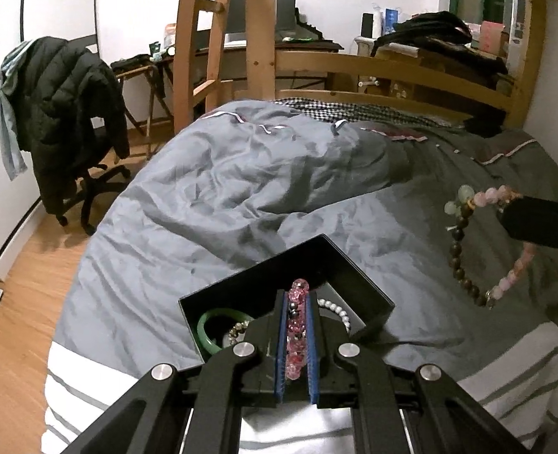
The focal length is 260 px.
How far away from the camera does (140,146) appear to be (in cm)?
187.3

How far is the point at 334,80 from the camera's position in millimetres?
1574

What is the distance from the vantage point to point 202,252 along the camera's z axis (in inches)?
13.36

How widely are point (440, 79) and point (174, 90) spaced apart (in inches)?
34.65

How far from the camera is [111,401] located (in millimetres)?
188

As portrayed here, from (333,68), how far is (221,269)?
2.504 ft

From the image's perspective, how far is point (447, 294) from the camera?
0.280 meters

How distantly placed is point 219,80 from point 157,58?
1054 millimetres

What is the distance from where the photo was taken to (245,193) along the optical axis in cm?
39.3

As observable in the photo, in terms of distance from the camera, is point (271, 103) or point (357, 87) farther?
point (357, 87)

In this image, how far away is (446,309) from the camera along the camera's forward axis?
265mm

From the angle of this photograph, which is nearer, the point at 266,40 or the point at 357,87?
the point at 266,40

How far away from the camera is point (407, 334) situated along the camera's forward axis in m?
0.251

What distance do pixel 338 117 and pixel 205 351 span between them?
2.444ft

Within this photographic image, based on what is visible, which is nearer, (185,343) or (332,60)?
(185,343)

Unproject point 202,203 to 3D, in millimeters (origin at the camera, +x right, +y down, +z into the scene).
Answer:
(-112, -35, 371)

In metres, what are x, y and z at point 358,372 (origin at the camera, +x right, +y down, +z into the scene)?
(0.022, 0.042, 0.064)

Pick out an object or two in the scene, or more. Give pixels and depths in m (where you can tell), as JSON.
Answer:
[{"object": "black box", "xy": [354, 272], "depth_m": 0.258}, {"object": "green bangle", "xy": [206, 329]}, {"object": "wooden ladder", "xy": [197, 41]}, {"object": "white bead bracelet", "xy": [335, 310]}, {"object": "grey duvet", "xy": [232, 193], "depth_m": 0.392}, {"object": "pink bead bracelet", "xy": [297, 329]}]
